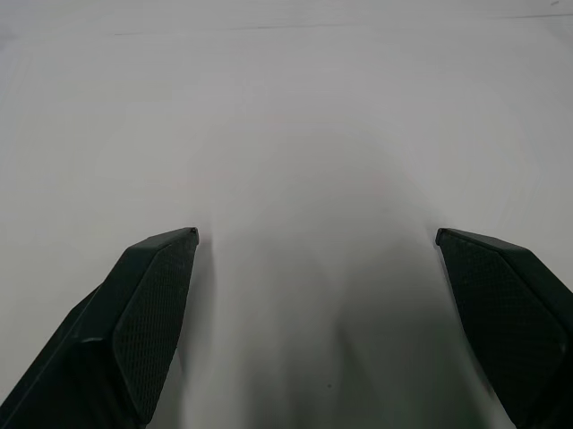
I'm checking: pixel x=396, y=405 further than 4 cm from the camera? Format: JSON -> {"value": true}
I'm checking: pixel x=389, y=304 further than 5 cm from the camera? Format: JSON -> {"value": true}
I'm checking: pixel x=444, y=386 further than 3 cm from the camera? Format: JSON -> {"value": true}
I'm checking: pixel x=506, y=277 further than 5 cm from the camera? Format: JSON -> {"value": true}
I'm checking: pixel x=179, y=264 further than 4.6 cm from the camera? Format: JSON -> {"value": true}
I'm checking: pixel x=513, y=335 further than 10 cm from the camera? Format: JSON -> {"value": false}
